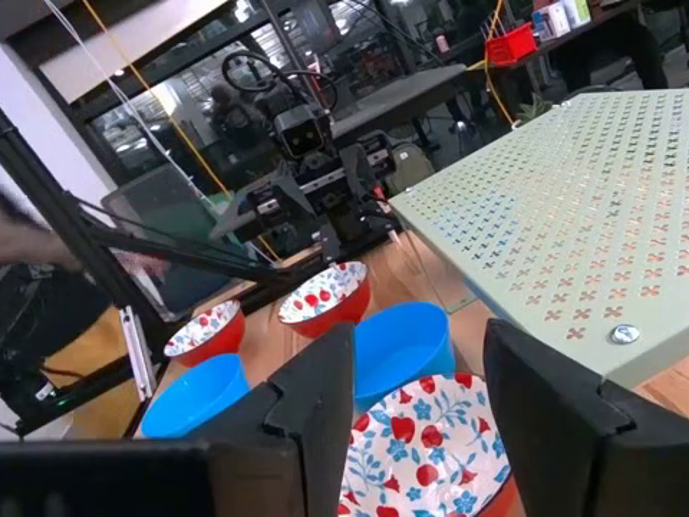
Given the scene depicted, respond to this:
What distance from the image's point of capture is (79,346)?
89.0 centimetres

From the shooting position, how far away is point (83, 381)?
2.817 ft

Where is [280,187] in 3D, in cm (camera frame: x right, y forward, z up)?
(-7.4, 56.3, 8.4)

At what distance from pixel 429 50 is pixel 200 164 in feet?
5.356

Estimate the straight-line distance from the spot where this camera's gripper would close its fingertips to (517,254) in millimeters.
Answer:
147

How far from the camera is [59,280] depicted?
0.839 m

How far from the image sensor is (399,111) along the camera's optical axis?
3.758ft

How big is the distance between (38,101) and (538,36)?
253.4cm

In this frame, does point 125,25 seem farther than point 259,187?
Yes

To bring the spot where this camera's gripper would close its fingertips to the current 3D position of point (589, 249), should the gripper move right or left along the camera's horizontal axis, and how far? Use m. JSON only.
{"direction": "right", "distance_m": 0.094}

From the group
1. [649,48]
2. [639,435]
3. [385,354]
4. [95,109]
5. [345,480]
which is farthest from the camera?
[95,109]

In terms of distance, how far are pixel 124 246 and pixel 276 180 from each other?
0.316 meters

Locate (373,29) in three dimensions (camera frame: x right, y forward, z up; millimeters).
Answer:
(189, 2934, 1439)

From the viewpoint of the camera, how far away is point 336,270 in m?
0.608

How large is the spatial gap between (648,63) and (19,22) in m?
3.267

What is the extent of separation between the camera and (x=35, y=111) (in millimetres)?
2456

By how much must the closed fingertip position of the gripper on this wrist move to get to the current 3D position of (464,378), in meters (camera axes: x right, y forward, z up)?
(0.061, 0.198, -0.061)

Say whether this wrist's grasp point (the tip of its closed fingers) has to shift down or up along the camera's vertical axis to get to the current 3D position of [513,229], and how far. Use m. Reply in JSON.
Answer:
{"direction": "up", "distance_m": 0.036}

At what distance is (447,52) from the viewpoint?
9.754ft

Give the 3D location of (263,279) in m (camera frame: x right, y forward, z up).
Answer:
(-0.131, 0.782, -0.034)

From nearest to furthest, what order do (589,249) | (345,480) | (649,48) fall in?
(589,249), (345,480), (649,48)

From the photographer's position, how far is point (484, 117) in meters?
3.054

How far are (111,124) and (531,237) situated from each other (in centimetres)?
307.7

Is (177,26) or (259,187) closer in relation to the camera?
(259,187)

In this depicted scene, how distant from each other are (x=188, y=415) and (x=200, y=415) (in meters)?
0.027

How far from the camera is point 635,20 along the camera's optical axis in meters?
2.349

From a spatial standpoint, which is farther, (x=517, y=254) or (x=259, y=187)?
(x=259, y=187)
